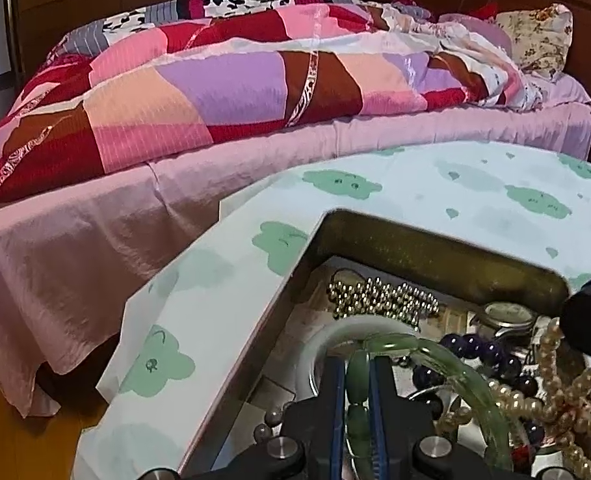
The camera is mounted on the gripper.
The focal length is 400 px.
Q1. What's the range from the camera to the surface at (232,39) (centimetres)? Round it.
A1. The camera is 91 cm from the surface at (232,39).

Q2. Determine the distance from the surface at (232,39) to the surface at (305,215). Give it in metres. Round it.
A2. About 0.81 m, straight-line.

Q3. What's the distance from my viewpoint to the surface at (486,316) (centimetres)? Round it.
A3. About 20 cm from the camera.

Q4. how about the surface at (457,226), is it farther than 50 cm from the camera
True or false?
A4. False.

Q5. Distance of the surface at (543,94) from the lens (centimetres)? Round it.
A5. The camera is 113 cm from the surface at (543,94).

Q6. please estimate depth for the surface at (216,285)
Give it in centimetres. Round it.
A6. Somewhere near 23 cm.

